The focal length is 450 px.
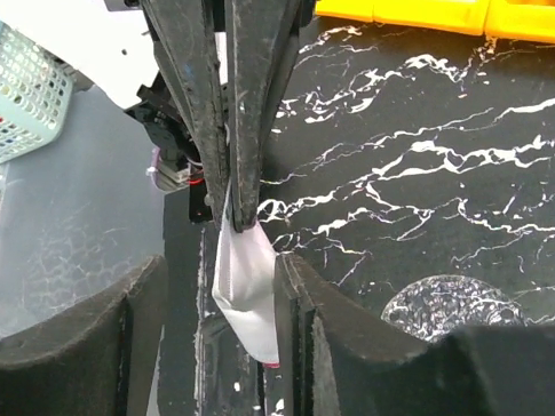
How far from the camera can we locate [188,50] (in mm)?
118

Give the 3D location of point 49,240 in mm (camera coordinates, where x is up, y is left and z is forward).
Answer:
(-49, 342, 650)

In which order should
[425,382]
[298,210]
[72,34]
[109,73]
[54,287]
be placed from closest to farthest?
[425,382] < [72,34] < [109,73] < [298,210] < [54,287]

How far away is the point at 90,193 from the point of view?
2.144ft

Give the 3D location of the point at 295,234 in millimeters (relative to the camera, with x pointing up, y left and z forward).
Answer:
(-28, -18, 468)

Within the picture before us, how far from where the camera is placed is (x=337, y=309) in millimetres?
95

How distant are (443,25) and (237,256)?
410 mm

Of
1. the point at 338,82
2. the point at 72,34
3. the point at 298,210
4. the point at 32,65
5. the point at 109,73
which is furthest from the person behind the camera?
the point at 32,65

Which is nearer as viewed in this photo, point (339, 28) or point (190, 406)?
point (190, 406)

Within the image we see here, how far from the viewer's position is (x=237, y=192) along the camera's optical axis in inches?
5.34

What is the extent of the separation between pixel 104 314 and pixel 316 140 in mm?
438

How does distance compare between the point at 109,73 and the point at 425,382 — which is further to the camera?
the point at 109,73

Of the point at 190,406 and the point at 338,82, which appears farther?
the point at 338,82

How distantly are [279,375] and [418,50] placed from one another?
36.7 cm

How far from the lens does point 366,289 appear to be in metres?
0.411

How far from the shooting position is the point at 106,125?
27.92 inches

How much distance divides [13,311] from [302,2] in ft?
2.118

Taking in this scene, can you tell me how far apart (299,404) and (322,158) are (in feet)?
1.374

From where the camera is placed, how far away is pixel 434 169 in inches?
17.01

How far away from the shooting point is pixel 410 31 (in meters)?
0.513

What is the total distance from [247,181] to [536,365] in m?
0.106

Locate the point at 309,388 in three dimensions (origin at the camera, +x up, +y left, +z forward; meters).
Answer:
(-0.031, -0.005, 0.078)

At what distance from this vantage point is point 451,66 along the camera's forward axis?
47.0 centimetres
